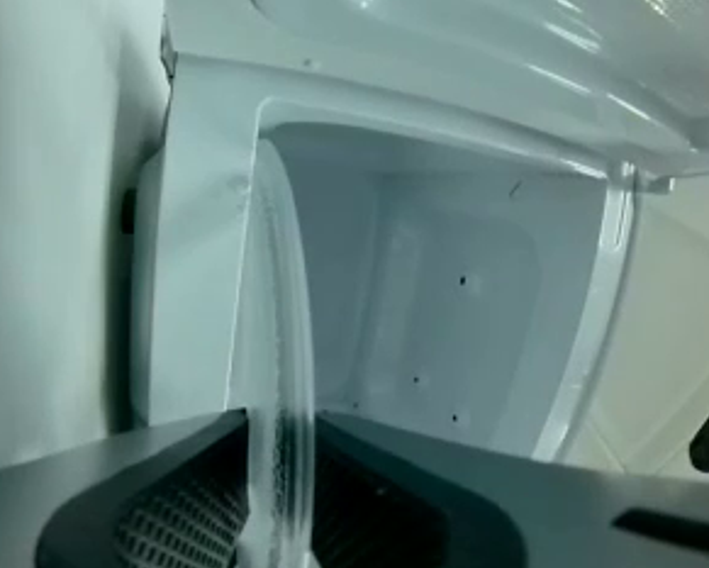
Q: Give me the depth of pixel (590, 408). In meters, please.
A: 0.202 meters
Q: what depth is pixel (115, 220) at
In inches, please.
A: 4.5 inches
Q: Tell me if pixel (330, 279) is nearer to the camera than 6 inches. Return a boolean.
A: false
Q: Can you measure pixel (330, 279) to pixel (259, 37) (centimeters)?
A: 33.0 centimeters
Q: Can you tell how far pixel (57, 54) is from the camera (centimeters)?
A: 5.7 centimeters
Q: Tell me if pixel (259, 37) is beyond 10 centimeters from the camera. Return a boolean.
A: false
